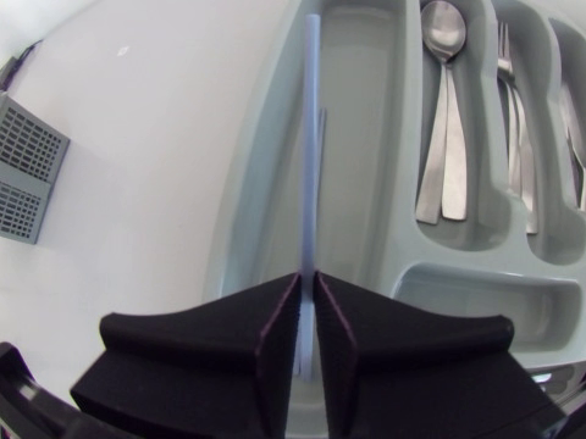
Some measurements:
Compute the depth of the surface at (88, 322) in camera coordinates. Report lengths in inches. I'd estimate 7.6 in.
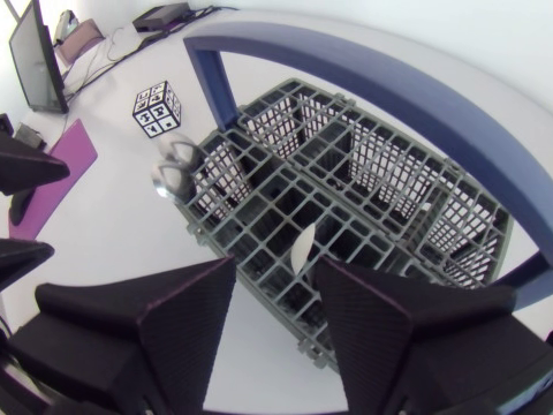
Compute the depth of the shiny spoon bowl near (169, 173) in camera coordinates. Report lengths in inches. I'd estimate 6.5 in.
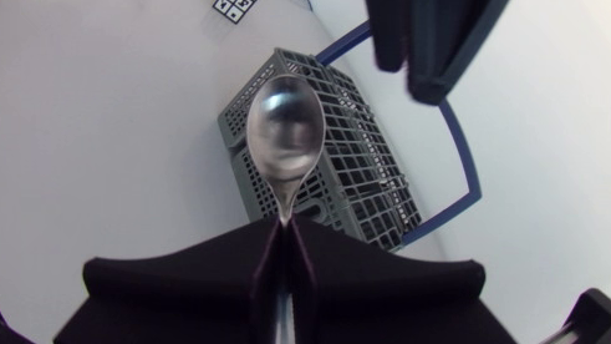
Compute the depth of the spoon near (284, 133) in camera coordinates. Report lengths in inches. I'd estimate 3.9 in.
